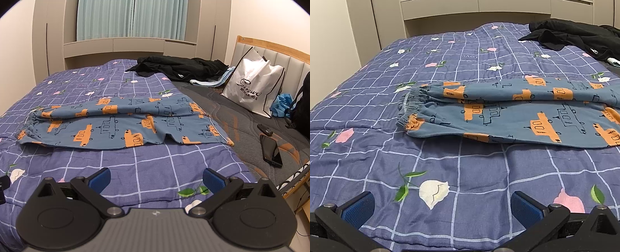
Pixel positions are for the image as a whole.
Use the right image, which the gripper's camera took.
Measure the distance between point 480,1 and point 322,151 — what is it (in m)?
1.795

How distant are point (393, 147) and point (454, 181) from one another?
0.132 m

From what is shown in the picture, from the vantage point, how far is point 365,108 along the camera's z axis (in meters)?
0.478

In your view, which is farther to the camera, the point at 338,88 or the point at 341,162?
the point at 338,88

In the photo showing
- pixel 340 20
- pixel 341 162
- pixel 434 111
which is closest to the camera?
pixel 341 162

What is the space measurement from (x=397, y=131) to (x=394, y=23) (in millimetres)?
1747

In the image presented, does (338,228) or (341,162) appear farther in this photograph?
(341,162)

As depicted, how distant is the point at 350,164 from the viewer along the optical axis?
0.987 feet

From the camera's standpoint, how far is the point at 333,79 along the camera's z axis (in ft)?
4.943

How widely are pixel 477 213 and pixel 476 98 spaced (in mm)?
255

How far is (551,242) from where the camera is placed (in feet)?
0.200

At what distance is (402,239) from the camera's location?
7.69 inches

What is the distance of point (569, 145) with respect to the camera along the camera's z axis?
0.294m

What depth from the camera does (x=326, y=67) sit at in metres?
1.415

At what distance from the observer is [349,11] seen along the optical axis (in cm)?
163.1

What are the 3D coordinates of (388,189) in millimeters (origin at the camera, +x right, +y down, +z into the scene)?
(-102, 86, 263)

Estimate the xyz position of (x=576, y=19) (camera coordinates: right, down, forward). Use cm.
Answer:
(109.5, -103.9, 164.3)

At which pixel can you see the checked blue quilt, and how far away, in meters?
(373, 106), 0.484 meters
